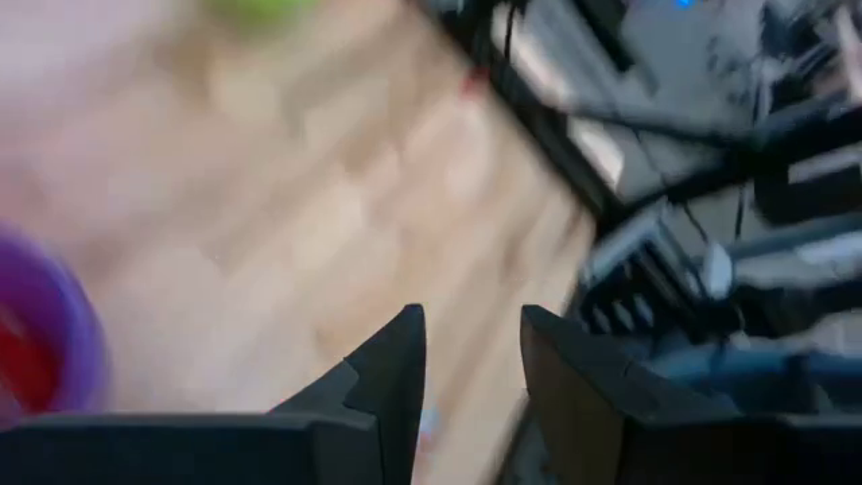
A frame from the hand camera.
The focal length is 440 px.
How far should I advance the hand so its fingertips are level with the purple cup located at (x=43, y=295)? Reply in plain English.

The axial distance from the jaws to the purple cup located at (x=43, y=295) is 10.0 cm.

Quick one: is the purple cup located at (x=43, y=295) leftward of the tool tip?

Yes

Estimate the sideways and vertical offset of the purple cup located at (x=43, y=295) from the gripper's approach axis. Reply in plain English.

Aligning the claw with the purple cup located at (x=43, y=295) in the gripper frame takes 20.9 cm to the left and 4.3 cm down.

